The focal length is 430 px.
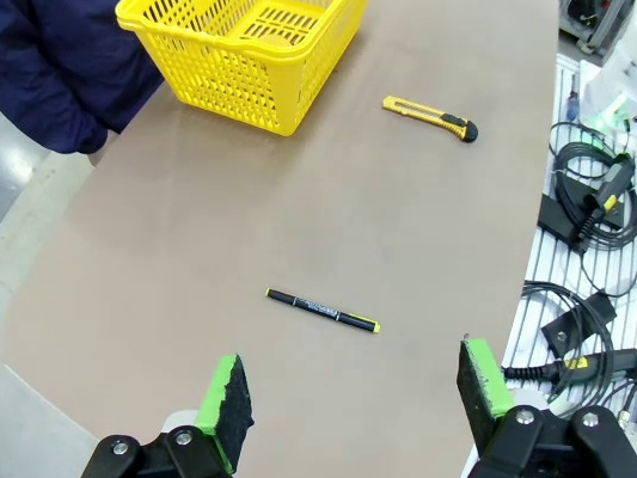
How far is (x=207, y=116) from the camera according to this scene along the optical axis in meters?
0.600

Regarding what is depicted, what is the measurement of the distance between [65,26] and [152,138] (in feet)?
0.840

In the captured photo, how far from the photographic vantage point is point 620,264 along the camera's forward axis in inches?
26.35

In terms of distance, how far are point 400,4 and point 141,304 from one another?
2.228 feet

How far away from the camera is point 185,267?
0.506 metres

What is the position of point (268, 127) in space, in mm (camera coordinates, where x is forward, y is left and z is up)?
(568, 68, 150)

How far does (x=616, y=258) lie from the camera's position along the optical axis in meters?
0.674

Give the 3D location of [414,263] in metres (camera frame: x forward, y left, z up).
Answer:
(0.512, -0.115, -0.030)

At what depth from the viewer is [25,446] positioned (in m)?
1.160

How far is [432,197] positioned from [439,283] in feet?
0.387

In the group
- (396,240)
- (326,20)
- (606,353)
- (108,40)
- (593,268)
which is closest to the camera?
(326,20)

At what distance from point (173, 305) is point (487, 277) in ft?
1.245

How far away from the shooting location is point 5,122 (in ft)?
5.793

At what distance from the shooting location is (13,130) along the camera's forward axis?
173.8 centimetres

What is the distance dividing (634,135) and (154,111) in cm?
95.1

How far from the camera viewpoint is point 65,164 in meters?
1.642

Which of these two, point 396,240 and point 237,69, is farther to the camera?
point 396,240

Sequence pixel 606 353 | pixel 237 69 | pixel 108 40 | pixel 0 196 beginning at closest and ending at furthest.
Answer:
pixel 237 69
pixel 606 353
pixel 108 40
pixel 0 196

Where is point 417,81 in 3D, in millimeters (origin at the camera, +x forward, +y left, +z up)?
(636, -155, 246)

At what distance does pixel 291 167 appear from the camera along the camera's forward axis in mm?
565

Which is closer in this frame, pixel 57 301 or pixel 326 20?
pixel 326 20

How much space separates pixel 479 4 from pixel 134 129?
2.258ft

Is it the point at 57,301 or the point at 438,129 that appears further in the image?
the point at 438,129
